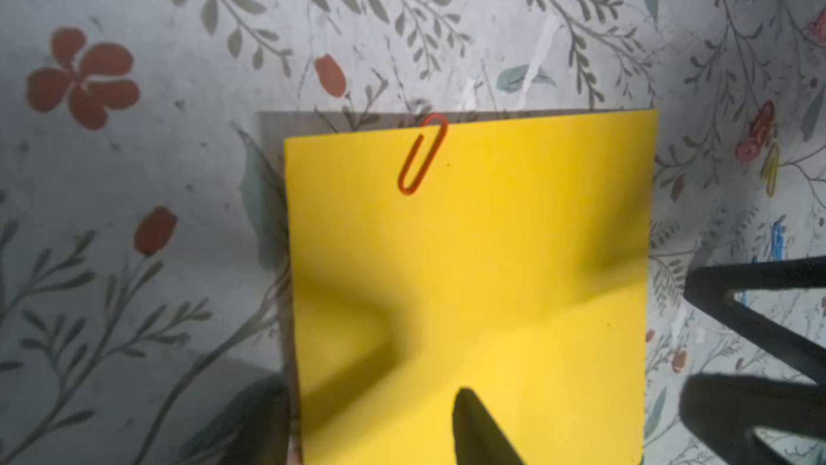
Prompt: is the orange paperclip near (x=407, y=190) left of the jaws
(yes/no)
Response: no

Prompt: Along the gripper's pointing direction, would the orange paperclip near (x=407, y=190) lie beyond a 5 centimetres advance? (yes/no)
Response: no

